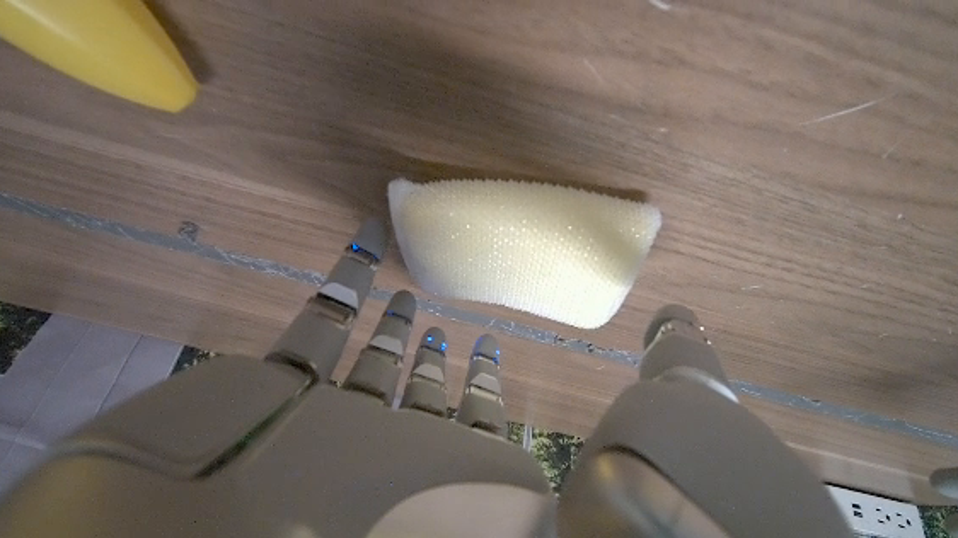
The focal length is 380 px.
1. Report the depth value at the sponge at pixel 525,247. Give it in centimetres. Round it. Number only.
16
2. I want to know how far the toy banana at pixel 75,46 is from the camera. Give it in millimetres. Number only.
104
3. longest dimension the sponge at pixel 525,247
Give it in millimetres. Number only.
105
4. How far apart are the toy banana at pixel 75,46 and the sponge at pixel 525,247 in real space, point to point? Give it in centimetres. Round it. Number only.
15
